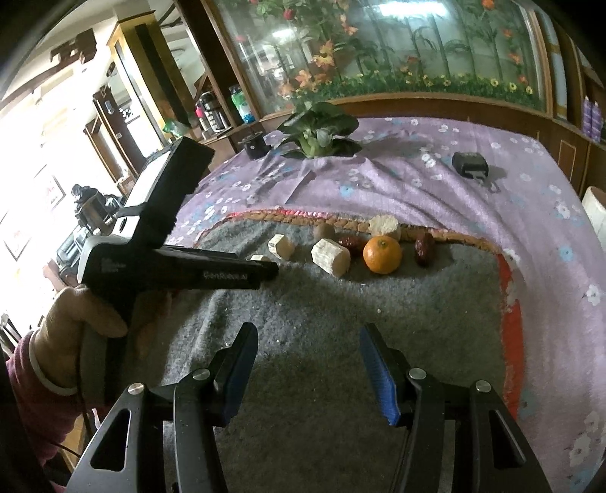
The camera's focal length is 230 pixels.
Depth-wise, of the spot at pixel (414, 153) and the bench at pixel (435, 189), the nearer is the bench at pixel (435, 189).
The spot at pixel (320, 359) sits 16.4 cm from the camera.
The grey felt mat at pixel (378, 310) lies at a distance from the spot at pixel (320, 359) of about 5.9 cm.
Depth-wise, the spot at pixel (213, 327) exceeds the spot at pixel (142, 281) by 10.4 cm.
